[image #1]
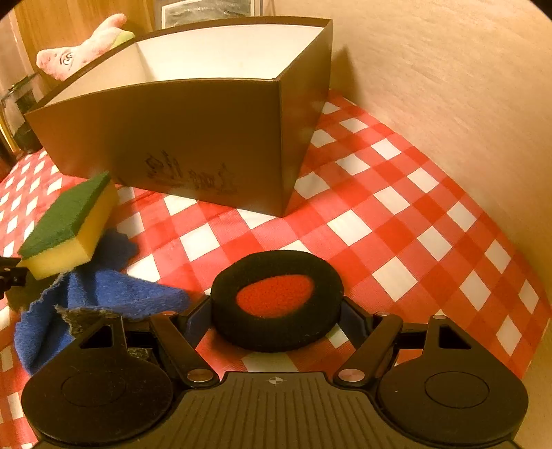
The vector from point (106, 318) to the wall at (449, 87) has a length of 319 millimeters.
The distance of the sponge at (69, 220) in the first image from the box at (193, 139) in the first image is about 112 millimeters.
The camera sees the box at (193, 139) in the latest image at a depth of 161 millimeters.
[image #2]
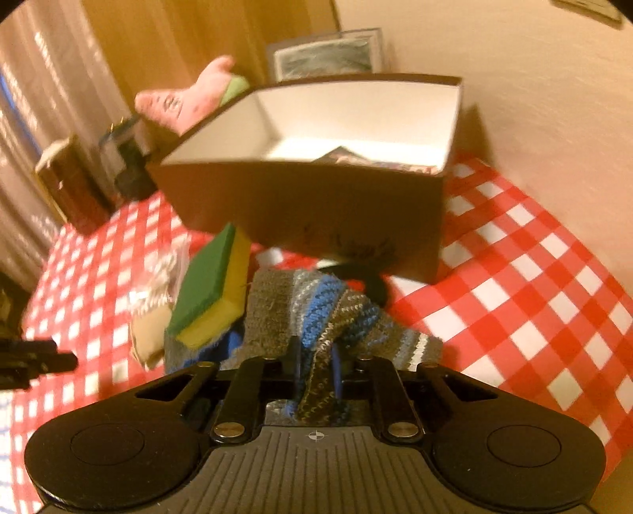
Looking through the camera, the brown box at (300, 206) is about 246 millimeters away.
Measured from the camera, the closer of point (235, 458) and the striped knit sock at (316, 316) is point (235, 458).
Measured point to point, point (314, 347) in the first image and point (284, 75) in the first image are 160 millimeters apart.
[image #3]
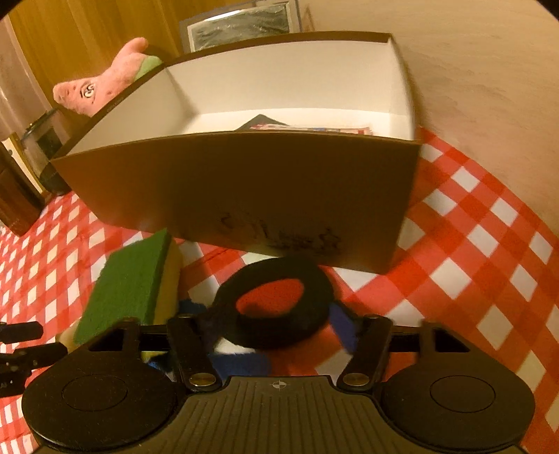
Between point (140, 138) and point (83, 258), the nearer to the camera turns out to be point (83, 258).
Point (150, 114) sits 326 millimeters from the camera.
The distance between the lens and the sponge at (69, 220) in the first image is 146 millimeters.
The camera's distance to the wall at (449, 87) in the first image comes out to 183 millimeters.
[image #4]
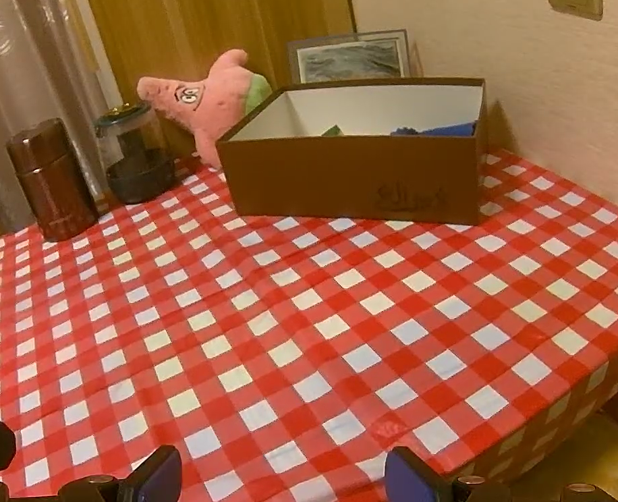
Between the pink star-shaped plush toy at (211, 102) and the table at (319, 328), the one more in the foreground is the table.
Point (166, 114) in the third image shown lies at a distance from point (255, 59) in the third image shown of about 169 millimeters.
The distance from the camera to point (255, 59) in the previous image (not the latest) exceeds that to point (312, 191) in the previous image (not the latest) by 154 millimeters.
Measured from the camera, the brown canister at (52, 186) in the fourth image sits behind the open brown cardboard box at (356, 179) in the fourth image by 129 millimeters.
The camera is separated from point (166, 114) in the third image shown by 356 millimeters.
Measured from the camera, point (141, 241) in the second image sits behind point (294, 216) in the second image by 157 millimeters.
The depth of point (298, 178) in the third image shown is 128 millimeters.
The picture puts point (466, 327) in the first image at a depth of 149 millimeters.
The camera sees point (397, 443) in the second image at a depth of 53 millimeters.
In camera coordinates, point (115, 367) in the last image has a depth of 505 millimeters.
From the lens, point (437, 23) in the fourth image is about 787 millimeters away.
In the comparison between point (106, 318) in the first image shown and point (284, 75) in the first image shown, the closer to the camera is point (106, 318) in the first image shown.
